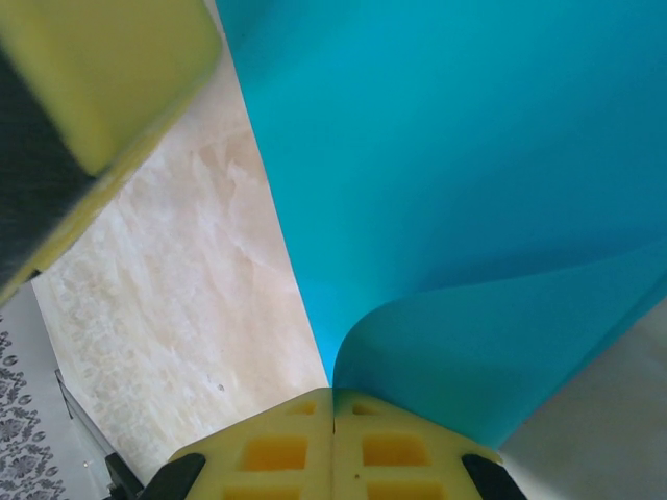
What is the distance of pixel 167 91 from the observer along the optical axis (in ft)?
0.21

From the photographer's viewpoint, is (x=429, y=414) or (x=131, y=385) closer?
(x=429, y=414)

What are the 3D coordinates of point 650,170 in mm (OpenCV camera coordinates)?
(45, -12, 57)

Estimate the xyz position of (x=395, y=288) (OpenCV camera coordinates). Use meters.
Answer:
(0.014, 0.008, 0.095)

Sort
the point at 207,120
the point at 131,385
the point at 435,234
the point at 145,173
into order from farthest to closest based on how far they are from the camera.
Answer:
the point at 131,385 → the point at 145,173 → the point at 207,120 → the point at 435,234

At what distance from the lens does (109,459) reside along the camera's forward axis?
394mm

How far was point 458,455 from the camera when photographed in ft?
0.20

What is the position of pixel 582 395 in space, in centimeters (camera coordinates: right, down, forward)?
(4.4, 2.5, 7.2)

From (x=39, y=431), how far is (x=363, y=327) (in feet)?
2.10

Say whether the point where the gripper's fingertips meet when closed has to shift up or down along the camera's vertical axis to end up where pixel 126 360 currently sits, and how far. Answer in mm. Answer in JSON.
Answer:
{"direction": "down", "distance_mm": 36}

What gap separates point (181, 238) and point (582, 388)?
143 millimetres

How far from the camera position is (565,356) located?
71 millimetres

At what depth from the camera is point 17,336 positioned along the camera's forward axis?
508 mm

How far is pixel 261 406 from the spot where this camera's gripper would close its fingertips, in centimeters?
7.3

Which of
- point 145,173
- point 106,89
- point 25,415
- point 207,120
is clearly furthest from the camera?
point 25,415

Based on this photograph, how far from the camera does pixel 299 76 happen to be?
0.320 ft

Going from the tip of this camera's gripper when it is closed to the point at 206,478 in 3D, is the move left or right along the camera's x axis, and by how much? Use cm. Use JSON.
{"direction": "left", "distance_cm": 1.8}

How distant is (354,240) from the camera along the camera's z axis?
100 mm

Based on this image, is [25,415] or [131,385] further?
[25,415]

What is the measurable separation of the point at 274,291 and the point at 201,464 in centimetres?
7.1

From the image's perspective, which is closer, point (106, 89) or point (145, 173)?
point (106, 89)

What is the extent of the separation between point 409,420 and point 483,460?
1.6 cm

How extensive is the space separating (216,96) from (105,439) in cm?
41.9

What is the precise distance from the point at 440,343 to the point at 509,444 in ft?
0.09

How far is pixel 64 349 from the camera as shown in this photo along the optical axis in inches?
17.13

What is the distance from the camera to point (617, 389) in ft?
0.22

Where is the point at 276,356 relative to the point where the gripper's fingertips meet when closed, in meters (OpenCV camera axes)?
(-0.020, -0.001, 0.045)
